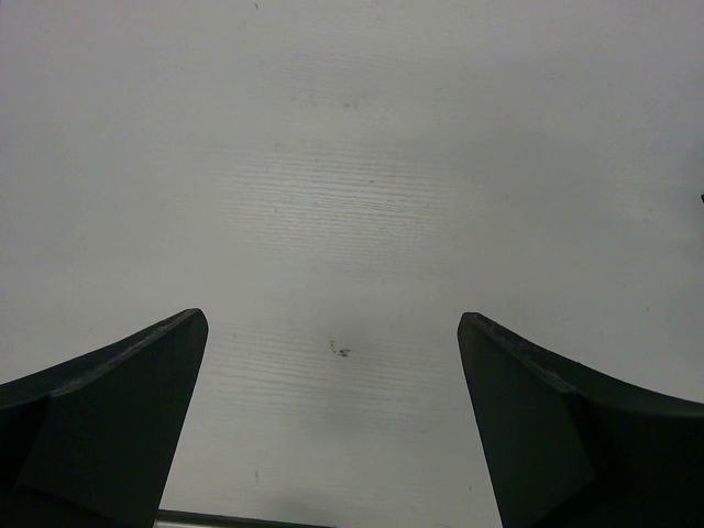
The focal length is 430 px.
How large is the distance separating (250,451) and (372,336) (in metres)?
0.130

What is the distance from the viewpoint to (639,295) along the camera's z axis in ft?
1.057

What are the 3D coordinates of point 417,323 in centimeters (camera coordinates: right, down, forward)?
(5.3, 4.0, 32.4)

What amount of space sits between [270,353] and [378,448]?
11.0 centimetres

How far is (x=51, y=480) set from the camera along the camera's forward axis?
0.074m

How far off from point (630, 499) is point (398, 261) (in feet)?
0.863

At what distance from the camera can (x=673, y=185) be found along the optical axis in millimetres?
320

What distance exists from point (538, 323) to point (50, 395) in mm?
317

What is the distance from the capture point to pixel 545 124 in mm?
319

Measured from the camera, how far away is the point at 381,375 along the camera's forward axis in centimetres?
32.6

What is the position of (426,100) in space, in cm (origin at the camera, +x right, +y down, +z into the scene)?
(5.9, -12.7, 32.0)

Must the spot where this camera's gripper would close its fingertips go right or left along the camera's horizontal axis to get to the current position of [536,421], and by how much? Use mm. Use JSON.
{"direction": "right", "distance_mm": 45}

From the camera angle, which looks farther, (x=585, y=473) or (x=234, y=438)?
(x=234, y=438)

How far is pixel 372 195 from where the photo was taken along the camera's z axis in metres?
0.322

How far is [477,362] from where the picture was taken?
5.07 inches

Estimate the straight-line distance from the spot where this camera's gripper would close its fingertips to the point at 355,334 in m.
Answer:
0.179

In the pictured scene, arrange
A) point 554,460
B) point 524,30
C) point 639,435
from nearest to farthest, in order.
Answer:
point 639,435 < point 554,460 < point 524,30

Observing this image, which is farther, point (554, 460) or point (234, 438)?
point (234, 438)

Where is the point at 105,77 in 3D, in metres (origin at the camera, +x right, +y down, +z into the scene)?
(-0.184, -0.147, 0.322)

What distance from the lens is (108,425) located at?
0.091 m

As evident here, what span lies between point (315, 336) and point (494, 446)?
0.220 meters

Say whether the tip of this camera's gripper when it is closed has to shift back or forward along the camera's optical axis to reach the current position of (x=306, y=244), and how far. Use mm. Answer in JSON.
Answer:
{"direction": "forward", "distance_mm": 174}

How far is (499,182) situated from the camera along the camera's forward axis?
0.321 meters

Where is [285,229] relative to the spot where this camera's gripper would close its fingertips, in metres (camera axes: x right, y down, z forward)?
(-0.041, -0.048, 0.174)

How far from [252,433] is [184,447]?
54mm

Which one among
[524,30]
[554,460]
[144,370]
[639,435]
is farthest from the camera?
[524,30]

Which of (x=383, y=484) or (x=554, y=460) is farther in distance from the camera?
(x=383, y=484)
